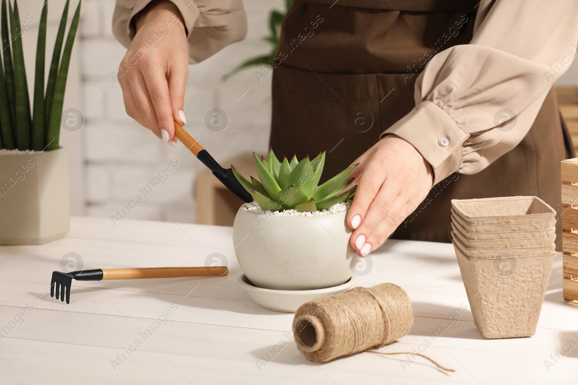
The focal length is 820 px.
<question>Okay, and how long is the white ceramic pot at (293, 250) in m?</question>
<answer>Somewhere around 0.124 m.</answer>
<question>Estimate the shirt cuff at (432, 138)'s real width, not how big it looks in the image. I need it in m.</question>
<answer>I'd estimate 0.054 m.</answer>
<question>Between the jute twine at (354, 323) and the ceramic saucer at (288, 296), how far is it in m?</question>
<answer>Roughly 0.118 m in a straight line.</answer>
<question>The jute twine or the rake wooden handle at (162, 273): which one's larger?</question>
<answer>The rake wooden handle, I'd say.</answer>
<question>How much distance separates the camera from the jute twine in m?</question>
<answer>Roughly 0.764 m from the viewpoint.</answer>
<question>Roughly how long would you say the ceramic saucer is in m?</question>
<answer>About 0.115 m.</answer>
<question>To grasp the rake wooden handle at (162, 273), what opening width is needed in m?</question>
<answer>Just about 0.012 m.</answer>
